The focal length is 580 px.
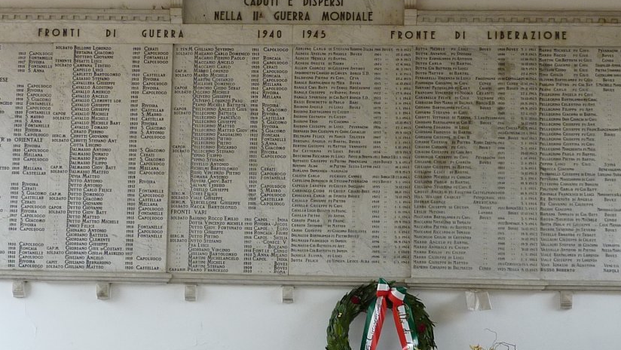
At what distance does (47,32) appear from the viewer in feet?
13.5

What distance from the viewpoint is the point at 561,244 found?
408 cm

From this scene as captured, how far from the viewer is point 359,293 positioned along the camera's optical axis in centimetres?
397

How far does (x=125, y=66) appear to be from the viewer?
13.5 feet

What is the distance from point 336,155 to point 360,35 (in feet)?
2.85

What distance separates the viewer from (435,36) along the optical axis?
4131 mm

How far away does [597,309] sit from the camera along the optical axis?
4.11 metres

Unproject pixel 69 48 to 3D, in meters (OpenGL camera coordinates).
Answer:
(-1.73, 0.91, -4.11)

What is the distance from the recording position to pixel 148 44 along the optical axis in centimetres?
413

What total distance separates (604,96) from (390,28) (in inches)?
61.6

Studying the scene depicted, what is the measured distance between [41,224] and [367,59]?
2.58m

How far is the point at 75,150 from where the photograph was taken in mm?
4074

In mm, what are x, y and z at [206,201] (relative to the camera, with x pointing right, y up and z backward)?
(-729, -188, -4084)

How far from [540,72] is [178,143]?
2601 mm

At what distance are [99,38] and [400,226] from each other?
2.52 meters

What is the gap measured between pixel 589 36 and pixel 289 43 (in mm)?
2105

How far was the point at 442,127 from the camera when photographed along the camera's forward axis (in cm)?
412

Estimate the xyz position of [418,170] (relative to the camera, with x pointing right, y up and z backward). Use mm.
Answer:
(752, 30, -4098)
